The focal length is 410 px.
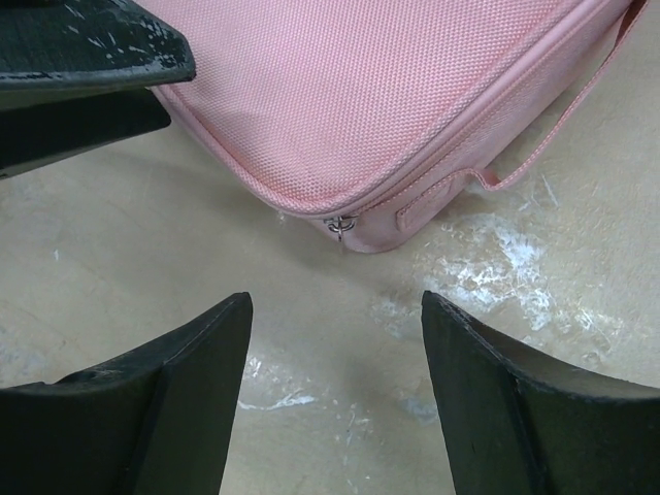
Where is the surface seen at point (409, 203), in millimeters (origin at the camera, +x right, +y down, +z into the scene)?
(31, -22, 175)

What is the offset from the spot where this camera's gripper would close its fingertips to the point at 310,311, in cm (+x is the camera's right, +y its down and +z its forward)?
(-1.5, 1.6, 8.8)

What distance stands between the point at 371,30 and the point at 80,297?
246mm

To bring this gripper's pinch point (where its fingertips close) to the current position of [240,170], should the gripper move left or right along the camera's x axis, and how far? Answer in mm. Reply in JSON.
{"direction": "left", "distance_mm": 36}

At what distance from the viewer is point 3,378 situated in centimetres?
26.8

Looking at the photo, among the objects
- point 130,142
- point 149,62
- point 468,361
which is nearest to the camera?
point 468,361

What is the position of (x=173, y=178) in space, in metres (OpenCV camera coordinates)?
(-0.110, -0.050, 0.269)

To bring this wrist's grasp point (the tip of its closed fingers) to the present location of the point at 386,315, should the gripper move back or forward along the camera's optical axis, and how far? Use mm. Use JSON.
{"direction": "forward", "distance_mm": 79}

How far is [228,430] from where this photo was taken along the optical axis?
4.76 inches

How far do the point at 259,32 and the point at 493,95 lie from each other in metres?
0.092

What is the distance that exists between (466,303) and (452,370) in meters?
0.119

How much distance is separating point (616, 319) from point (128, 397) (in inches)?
8.94

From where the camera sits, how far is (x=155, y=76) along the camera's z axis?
0.119 metres

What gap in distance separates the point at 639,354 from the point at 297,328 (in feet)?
0.589

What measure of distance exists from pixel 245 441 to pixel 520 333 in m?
0.164

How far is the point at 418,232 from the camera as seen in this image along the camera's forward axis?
0.765 feet

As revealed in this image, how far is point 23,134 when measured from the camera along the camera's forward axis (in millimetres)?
157

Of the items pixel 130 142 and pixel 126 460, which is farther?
pixel 130 142

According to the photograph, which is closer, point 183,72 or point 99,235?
point 183,72

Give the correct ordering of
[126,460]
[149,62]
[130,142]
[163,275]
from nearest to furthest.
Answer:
[126,460]
[149,62]
[163,275]
[130,142]

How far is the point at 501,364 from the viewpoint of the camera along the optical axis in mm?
81

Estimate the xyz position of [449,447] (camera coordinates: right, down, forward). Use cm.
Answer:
(3.2, 5.5, 11.5)

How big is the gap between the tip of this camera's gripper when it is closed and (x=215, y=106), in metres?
0.090

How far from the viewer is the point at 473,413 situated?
93 mm

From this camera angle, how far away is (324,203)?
0.478ft

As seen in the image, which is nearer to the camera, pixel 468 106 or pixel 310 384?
pixel 468 106

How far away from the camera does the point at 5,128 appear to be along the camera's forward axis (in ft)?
0.508
